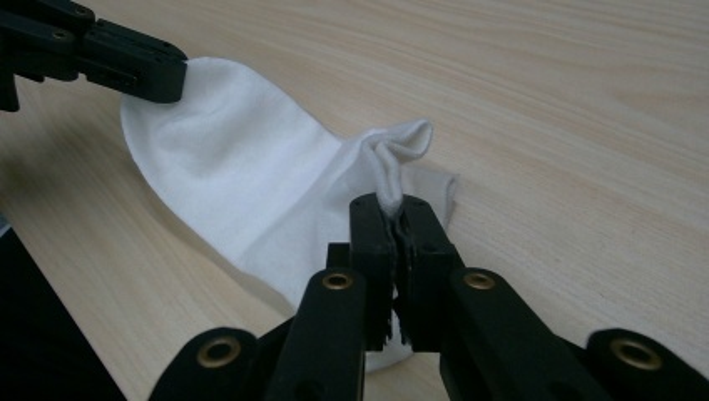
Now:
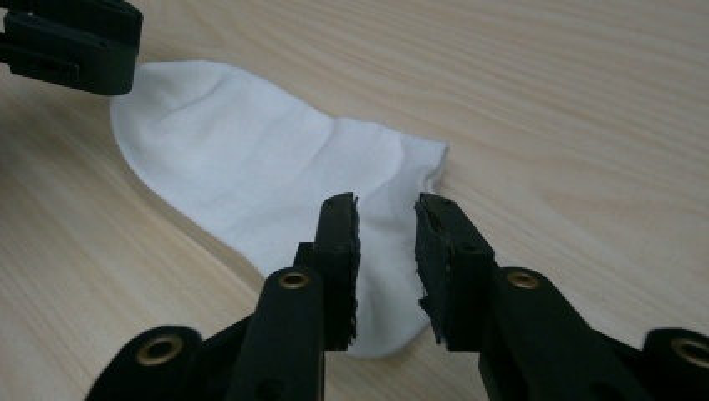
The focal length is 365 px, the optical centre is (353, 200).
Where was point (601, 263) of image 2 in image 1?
[671, 142]
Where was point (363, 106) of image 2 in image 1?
[446, 39]
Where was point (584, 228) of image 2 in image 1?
[654, 117]
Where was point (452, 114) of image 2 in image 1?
[526, 40]
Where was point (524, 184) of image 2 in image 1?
[596, 88]
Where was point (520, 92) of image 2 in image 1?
[588, 18]
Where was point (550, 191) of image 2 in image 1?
[621, 91]
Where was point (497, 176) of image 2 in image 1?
[571, 83]
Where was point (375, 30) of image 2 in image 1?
out of view
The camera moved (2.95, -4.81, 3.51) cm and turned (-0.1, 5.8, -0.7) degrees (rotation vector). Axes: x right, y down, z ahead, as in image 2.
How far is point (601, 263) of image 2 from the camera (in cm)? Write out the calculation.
Same point in image 1: (671, 142)
Lens distortion: small
With the camera's turn undone = (671, 142) rotated by (0.1, -5.8, 0.7) degrees = (612, 149)
Shift in y = 149 - 263 = -114 px
Pixels from centre = 149 - 200 = -51 px
Depth = (focal length * move down - pixels from centre * move ahead) / shift = (365 * (-4.81) - (-51) * 3.51) / (-114) = (-1755.65 - (-179.01)) / (-114) = -1576.64 / (-114) = 13.8 cm
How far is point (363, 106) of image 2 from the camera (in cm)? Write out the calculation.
Same point in image 1: (446, 39)
Lens distortion: small
With the camera's turn undone = (446, 39) rotated by (0.1, -5.8, 0.7) degrees = (409, 42)
Shift in y = 42 - 106 = -64 px
Pixels from centre = 42 - 200 = -158 px
Depth = (focal length * move down - pixels from centre * move ahead) / shift = (365 * (-4.81) - (-158) * 3.51) / (-64) = (-1755.65 - (-554.58)) / (-64) = -1201.07 / (-64) = 18.8 cm
